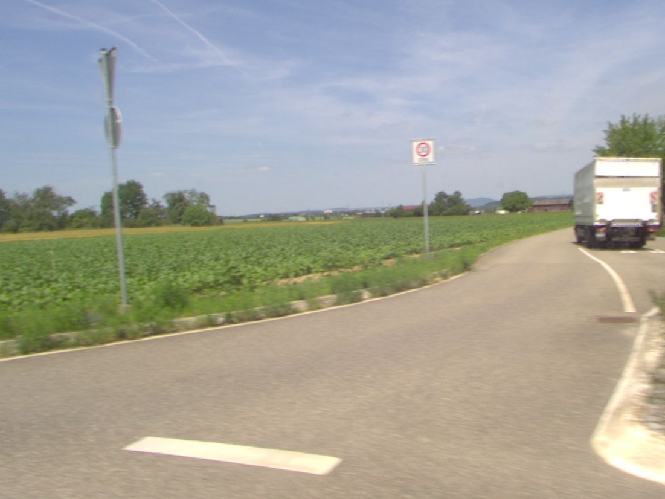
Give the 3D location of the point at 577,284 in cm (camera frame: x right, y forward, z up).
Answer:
(506, 1178, -71)

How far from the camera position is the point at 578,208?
28.4 m

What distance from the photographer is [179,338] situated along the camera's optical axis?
798 centimetres

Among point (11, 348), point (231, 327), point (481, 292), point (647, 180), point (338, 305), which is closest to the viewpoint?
point (11, 348)

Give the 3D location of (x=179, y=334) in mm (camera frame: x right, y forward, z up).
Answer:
(-2007, 8196, -1081)

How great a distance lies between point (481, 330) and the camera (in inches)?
293

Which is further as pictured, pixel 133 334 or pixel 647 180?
pixel 647 180

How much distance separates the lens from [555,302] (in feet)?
31.2

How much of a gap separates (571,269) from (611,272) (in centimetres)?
119

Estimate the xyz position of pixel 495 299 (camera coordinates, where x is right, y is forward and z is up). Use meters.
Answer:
(2.85, 10.11, -0.84)

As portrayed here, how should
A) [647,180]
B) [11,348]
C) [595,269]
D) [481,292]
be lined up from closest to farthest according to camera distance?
[11,348], [481,292], [595,269], [647,180]

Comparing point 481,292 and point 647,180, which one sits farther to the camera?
point 647,180

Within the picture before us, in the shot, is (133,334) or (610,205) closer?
(133,334)

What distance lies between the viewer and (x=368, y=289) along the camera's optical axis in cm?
1107

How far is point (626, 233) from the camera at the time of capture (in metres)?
22.6

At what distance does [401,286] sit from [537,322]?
13.1 ft

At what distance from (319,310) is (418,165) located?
7592mm

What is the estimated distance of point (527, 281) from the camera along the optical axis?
12517 mm

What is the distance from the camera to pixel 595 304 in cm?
917

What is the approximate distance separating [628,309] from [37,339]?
8.09 m

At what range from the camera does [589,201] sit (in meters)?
24.4

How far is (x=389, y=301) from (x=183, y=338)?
12.3 feet

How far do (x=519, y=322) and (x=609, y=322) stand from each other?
3.99 feet
